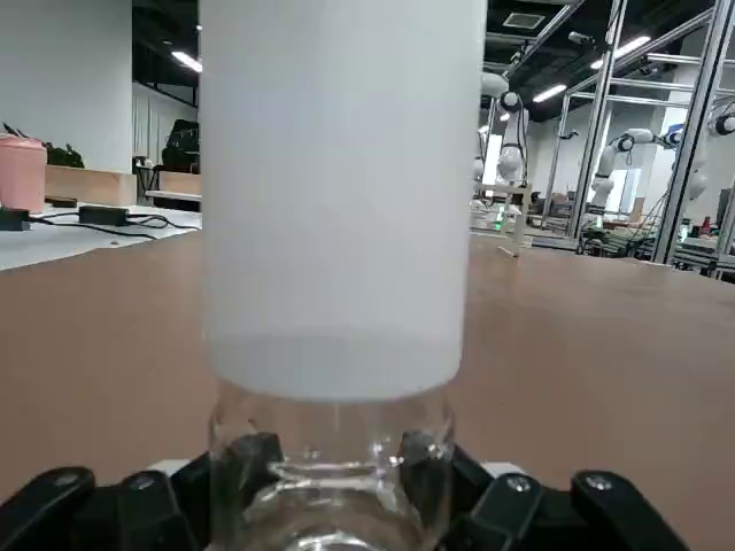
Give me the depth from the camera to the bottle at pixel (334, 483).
The bottle at pixel (334, 483) sits about 92 millimeters away.

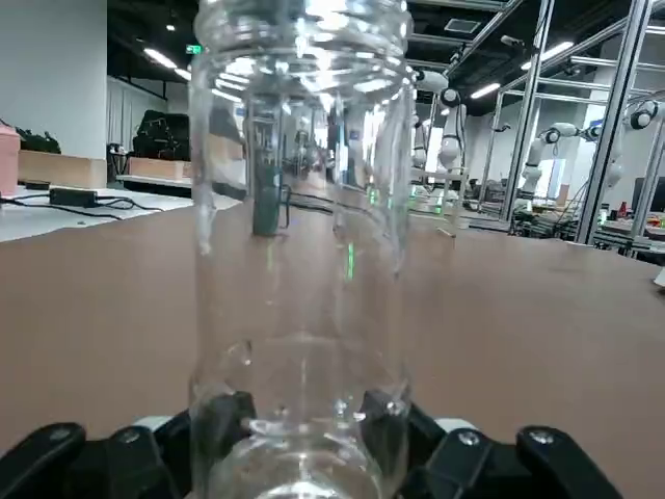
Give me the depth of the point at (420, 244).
The point at (420, 244) sits about 864 millimeters away.

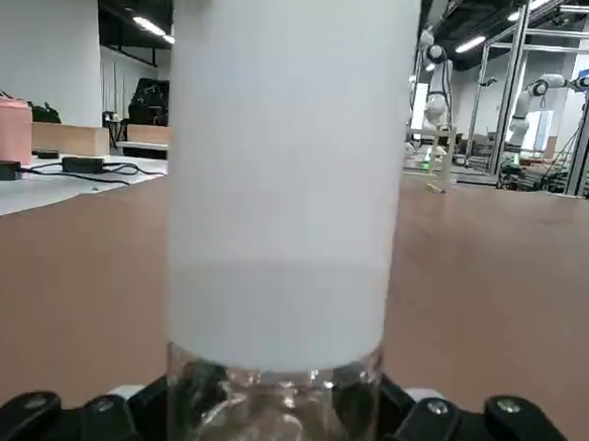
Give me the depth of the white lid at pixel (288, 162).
The white lid at pixel (288, 162) sits about 77 millimeters away.

